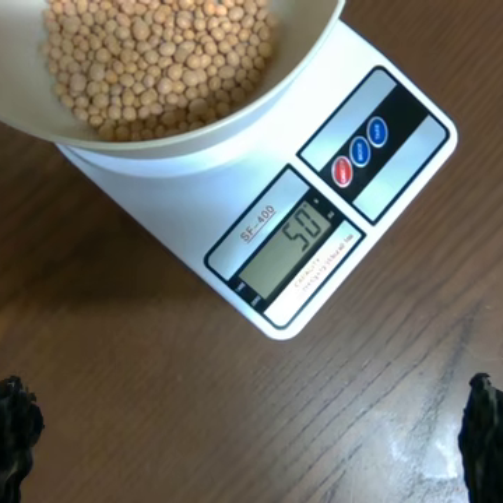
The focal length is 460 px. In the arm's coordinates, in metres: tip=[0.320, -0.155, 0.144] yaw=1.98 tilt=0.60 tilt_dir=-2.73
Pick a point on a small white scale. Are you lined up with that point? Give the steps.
Small white scale: pixel (173, 197)
Where the gripper would land, going straight down: (253, 353)
Gap right in the picture: about -0.041 m
Gap up in the picture: about 0.081 m
Picture right, in the arm's axes = (cos(yaw), sin(yaw)) = (cos(1.98), sin(1.98)) = (-0.398, 0.917)
Picture up, in the arm's axes = (-sin(yaw), cos(yaw)) = (-0.917, -0.398)
Move = gap right * picture right + gap up * picture up = -0.041 * (-0.398, 0.917) + 0.081 * (-0.917, -0.398) = (-0.058, -0.070) m
Target = tip + move = (0.320, -0.155) + (-0.058, -0.070) = (0.262, -0.225) m
Distance to move = sqrt((-0.058)^2 + (-0.070)^2) = 0.091 m
Lined up (within 0.02 m)? 0.091 >= 0.02, so no
